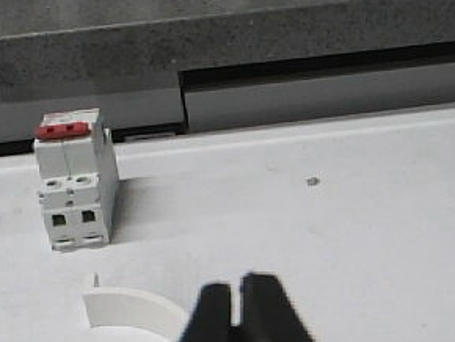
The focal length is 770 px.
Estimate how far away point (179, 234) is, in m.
0.473
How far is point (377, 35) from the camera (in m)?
0.550
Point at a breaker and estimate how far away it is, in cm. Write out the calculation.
Location: (74, 149)
Edge pixels: (72, 112), (83, 246)
Size in pixels = √((83 - 72)² + (246 - 112)²) = 134 px
Real size ≈ 8.2 cm
Distance from the camera = focal length × real size / size in pixels = 770 × 8.2 / 134 = 47.1 cm
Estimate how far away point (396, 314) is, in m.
0.388
